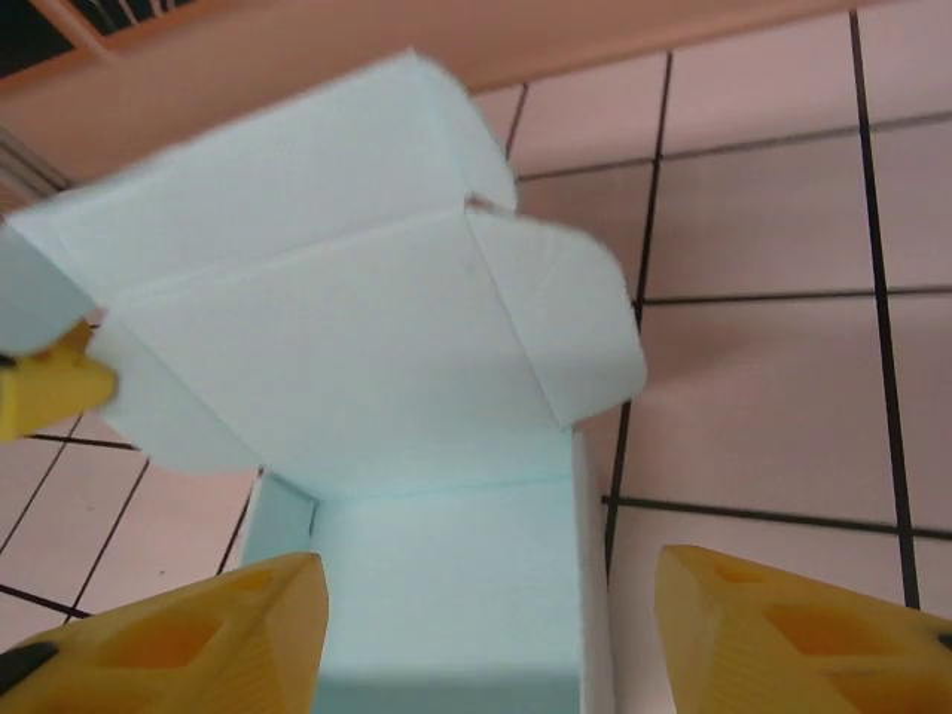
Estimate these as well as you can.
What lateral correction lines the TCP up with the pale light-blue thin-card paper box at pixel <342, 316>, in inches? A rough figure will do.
Left: 2 inches
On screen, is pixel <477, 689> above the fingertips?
No
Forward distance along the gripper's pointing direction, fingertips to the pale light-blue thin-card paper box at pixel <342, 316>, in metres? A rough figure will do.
~0.12 metres
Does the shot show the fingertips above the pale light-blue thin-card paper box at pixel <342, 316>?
No
